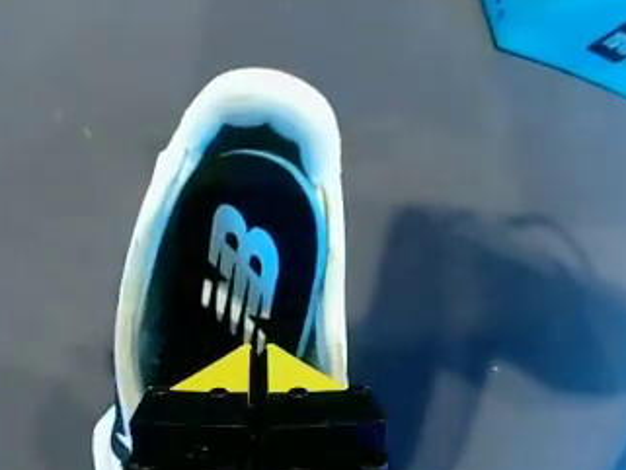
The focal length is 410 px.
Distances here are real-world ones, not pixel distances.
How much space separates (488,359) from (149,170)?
0.25 meters

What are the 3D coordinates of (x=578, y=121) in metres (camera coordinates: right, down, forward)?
(0.249, -0.096, 0.313)

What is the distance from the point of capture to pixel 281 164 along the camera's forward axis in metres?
0.12

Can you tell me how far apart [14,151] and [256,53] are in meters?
0.16

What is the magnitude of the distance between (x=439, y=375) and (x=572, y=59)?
287 millimetres

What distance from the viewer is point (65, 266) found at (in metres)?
0.19

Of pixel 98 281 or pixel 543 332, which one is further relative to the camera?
pixel 543 332

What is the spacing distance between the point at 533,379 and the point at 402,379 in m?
0.12

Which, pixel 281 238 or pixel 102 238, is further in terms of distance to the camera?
pixel 102 238

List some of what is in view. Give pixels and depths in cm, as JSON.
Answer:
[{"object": "flat dark insole", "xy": [236, 266], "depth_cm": 14.1}]

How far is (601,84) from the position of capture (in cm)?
33.0

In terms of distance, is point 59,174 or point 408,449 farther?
point 408,449

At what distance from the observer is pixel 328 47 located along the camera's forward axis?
0.25m

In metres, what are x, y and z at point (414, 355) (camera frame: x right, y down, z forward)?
(0.063, 0.074, 0.241)

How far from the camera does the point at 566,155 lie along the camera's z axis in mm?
301

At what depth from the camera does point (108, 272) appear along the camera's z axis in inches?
7.71

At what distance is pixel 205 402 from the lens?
0.252 feet

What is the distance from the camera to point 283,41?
237mm
